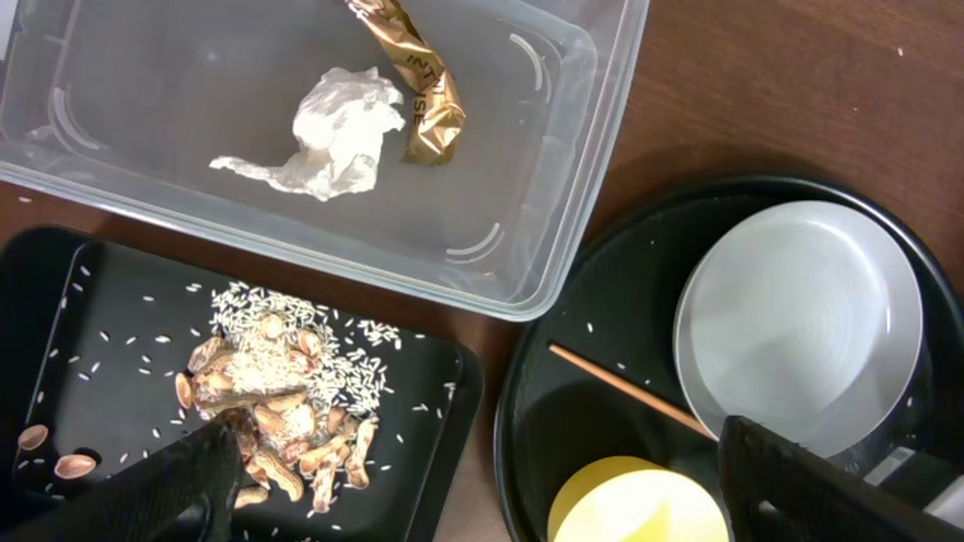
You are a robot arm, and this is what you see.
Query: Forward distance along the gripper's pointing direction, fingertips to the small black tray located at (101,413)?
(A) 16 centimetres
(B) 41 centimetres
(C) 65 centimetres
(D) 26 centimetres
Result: A
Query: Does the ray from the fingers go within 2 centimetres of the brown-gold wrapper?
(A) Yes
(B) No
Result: B
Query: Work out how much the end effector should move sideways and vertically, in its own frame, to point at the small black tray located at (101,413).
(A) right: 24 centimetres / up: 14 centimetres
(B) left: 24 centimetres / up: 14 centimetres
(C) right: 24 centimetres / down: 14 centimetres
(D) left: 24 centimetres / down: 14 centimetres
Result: D
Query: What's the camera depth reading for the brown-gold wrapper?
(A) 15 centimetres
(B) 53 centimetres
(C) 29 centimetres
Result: C
